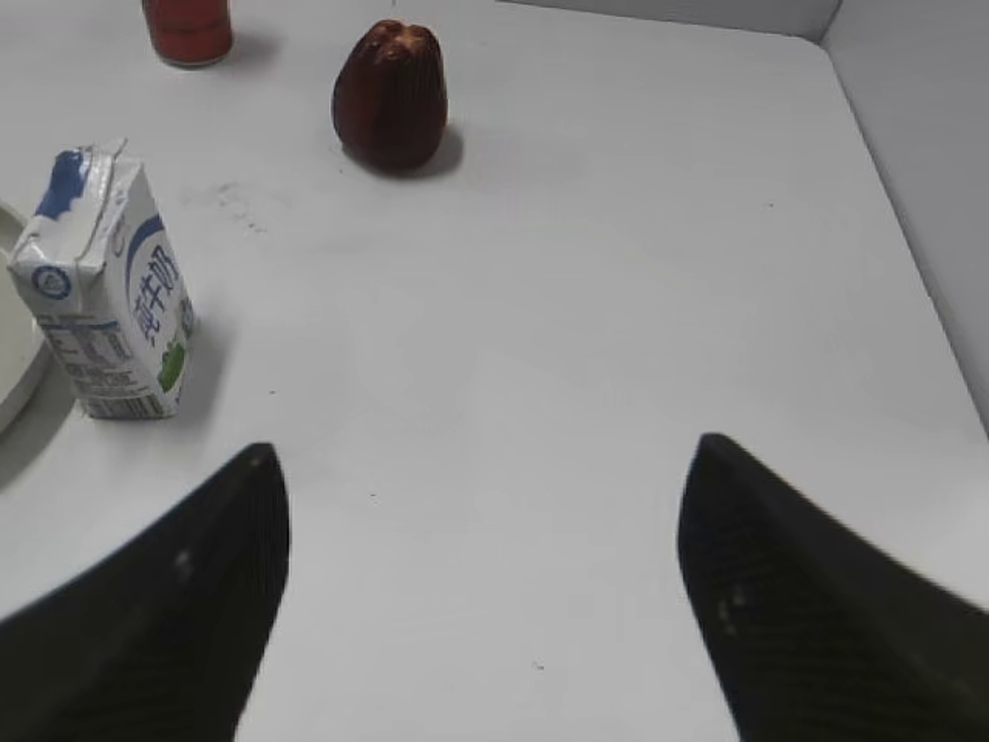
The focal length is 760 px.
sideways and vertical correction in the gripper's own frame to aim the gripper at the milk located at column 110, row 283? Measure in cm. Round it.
Left 15 cm, down 3 cm
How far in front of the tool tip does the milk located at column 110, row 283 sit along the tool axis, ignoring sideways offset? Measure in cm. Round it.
19 cm
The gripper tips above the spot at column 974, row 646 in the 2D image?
Yes
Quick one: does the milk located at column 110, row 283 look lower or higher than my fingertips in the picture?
Higher
